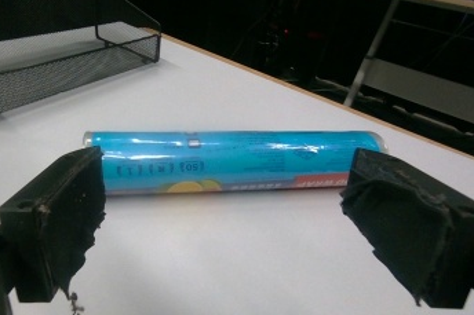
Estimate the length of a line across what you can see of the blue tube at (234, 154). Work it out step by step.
True span ≈ 5.5 cm
Edges: (234, 133), (235, 191)
Span in the image = √((235 − 234)² + (191 − 133)²) = 58 px
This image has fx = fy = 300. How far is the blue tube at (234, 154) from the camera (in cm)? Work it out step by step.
Distance = focal length × true span / span in the image = 300 × 5.5 / 58 = 28.4 cm
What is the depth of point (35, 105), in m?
0.404
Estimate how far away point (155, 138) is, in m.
0.274
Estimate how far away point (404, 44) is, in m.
1.644
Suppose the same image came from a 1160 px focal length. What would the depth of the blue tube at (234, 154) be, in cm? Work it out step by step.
Distance = focal length × true span / span in the image = 1160 × 5.5 / 58 = 110.0 cm
